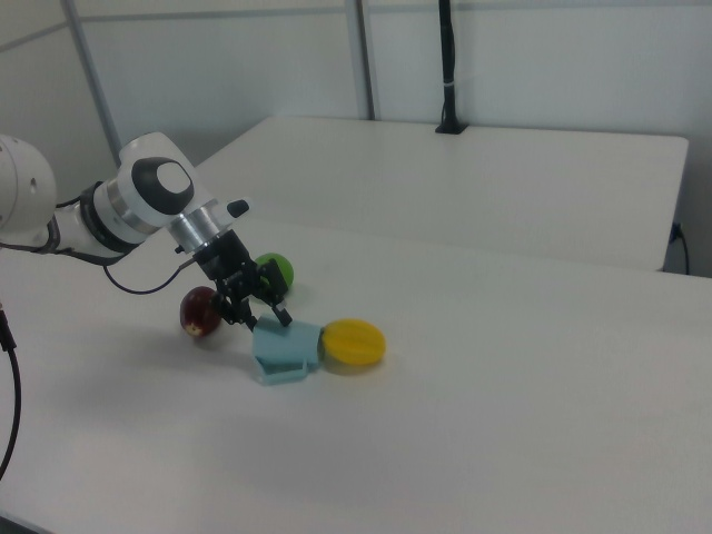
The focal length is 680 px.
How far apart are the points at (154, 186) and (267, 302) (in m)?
0.253
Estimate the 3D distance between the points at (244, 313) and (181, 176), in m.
0.250
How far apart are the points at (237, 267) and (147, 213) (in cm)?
17.9
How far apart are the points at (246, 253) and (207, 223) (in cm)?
7.9
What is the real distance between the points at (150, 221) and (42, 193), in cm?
21.0
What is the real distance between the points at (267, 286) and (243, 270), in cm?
4.8
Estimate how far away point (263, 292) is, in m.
1.044
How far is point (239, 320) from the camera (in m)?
1.081
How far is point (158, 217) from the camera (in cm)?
91.9
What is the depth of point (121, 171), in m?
0.916
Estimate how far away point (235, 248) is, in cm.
103.0
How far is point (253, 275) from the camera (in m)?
1.037
